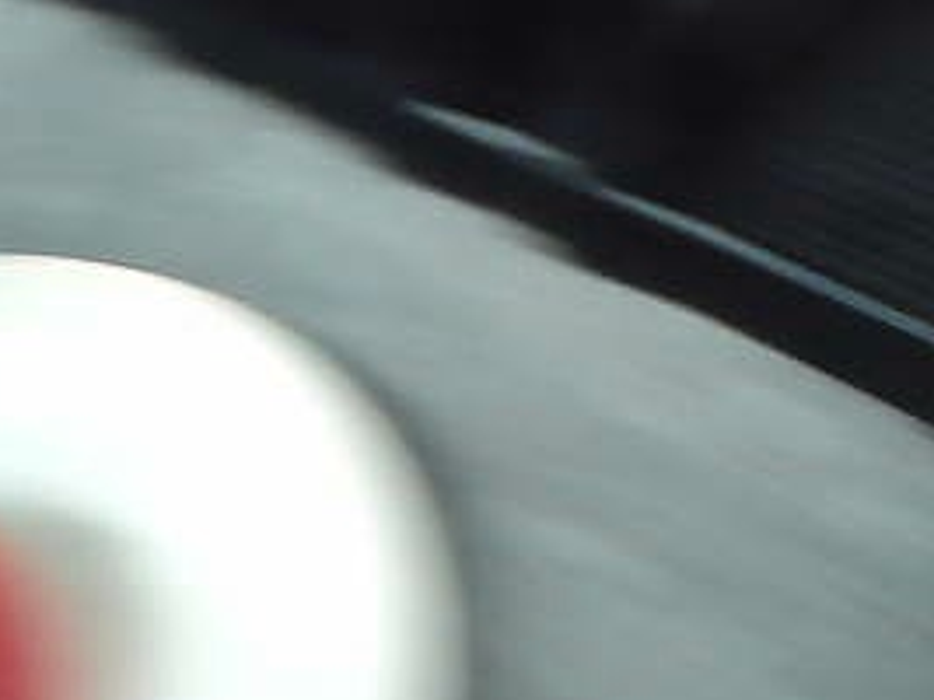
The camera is 25.4 cm above the table.
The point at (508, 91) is 1.9 cm above the table.
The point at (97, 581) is 0.0 cm above the table.
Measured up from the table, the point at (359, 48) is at 2.2 cm.
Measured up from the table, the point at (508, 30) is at 2.0 cm.
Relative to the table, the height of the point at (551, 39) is 1.8 cm.
